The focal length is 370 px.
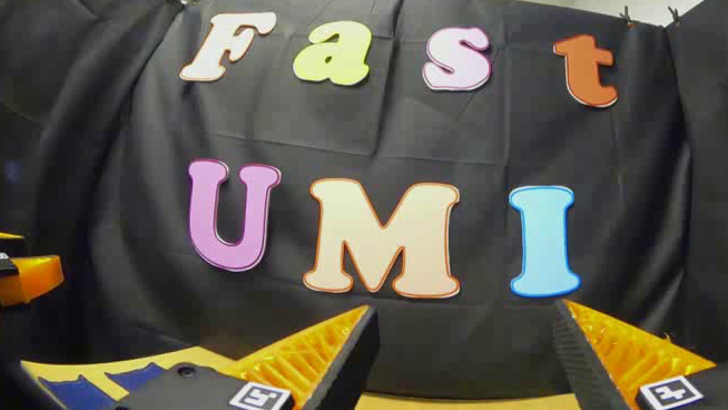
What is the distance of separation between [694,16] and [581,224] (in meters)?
0.867

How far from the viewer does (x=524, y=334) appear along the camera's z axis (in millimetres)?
712

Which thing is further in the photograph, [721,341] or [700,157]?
[700,157]

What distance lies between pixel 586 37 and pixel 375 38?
629mm

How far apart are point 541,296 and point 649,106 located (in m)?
0.663

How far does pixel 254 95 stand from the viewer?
0.863m

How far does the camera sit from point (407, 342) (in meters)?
0.760

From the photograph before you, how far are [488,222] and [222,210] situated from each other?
2.065ft

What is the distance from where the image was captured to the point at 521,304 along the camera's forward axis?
0.718 m

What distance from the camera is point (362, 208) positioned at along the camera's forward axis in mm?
808

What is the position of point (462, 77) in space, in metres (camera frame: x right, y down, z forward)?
(0.240, -0.365, 0.819)

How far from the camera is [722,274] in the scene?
1.749 ft

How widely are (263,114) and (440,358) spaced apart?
2.549 feet

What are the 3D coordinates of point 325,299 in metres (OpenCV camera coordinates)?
(-0.100, 0.250, 0.816)

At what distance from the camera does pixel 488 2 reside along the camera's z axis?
85.0cm

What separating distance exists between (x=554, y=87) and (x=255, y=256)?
899mm

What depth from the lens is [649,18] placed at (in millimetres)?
974

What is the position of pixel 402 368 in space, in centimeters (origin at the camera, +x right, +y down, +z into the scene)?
(6.0, 44.0, 76.4)

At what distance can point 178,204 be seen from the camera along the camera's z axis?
826mm
